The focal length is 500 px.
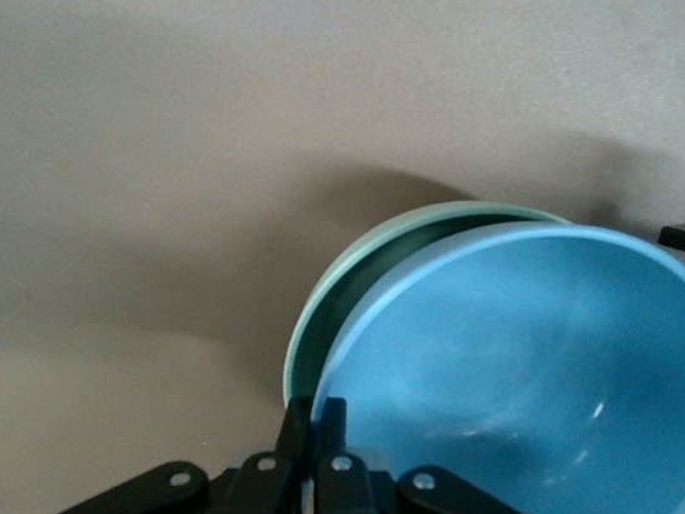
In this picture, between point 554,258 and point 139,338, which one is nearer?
point 554,258

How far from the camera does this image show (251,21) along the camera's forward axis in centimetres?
18.1

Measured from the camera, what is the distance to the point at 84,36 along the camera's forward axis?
181 mm

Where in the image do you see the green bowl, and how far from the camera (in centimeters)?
(308,330), 17.4 centimeters

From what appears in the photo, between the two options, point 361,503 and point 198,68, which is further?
point 198,68

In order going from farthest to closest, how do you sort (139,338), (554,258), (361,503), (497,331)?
(139,338), (497,331), (554,258), (361,503)

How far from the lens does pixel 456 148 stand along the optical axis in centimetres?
20.2

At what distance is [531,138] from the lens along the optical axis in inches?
7.92

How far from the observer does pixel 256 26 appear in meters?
0.182

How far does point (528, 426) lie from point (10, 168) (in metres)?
0.228

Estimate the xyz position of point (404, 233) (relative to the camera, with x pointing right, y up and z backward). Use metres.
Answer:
(0.022, 0.008, -0.172)

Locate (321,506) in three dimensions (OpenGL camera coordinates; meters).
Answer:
(-0.004, -0.048, -0.096)

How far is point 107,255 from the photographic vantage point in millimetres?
213

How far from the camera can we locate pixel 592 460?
174 mm

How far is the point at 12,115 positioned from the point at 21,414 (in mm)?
145

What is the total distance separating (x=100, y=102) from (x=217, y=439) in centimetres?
16.8

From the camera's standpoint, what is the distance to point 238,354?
0.770ft

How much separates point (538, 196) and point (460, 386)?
0.287ft
